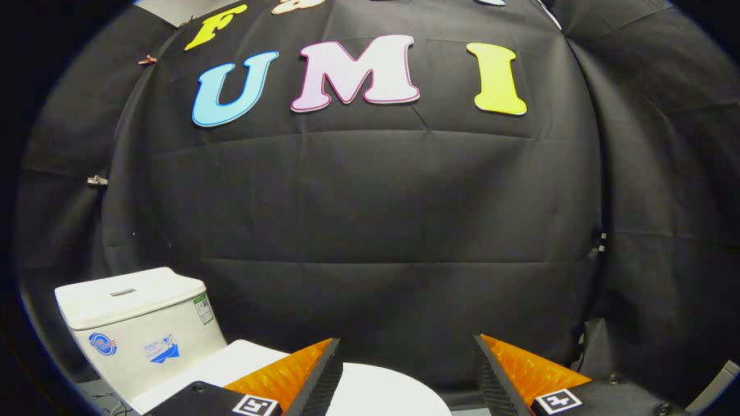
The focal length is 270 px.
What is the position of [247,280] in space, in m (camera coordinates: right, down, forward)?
(-0.354, 0.224, 0.682)

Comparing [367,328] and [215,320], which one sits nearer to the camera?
[215,320]

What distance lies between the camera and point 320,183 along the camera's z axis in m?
0.682

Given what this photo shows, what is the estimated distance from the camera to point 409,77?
65.9 centimetres

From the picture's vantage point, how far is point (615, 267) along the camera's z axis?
53.5 cm

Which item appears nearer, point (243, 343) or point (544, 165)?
point (243, 343)

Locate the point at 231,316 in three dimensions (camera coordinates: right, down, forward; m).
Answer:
(-0.439, 0.361, 0.681)

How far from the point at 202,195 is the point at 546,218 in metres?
1.003

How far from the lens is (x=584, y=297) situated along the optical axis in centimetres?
60.3

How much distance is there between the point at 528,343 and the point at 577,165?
2.131 ft

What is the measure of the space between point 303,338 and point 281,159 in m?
0.571

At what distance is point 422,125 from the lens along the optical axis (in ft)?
2.161

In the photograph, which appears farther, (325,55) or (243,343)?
(325,55)

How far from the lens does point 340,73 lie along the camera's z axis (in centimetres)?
68.3

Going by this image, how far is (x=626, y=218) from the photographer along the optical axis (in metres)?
0.512

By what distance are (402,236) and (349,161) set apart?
255 mm

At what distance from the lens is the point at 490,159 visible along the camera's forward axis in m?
0.642
